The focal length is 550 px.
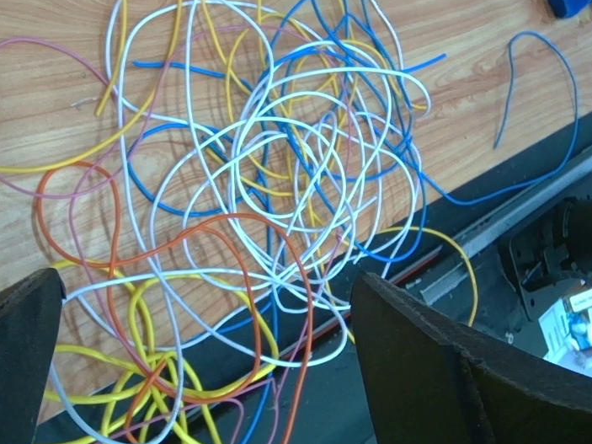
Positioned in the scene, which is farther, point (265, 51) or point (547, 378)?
point (265, 51)

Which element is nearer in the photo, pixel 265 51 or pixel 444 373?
pixel 444 373

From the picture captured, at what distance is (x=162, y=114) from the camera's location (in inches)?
9.91

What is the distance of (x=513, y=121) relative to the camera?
48.2cm

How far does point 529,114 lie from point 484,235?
0.140 metres

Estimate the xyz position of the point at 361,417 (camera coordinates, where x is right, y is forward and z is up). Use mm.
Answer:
(36, 319, -111)

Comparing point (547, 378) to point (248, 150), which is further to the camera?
point (248, 150)

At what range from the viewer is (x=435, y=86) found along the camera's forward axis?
41.1cm

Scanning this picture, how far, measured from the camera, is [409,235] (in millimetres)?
373

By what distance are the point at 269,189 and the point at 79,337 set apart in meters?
0.121

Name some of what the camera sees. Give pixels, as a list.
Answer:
- cables [256,189]
- single blue cable [576,93]

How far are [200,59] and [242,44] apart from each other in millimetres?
30

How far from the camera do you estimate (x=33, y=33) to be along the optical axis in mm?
213

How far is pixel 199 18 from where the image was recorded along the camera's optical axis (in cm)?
27.2

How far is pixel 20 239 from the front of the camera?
20.2 cm

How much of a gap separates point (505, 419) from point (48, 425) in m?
0.188

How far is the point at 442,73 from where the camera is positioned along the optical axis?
41.7cm

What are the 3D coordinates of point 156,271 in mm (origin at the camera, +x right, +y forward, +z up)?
(-59, 223, -21)
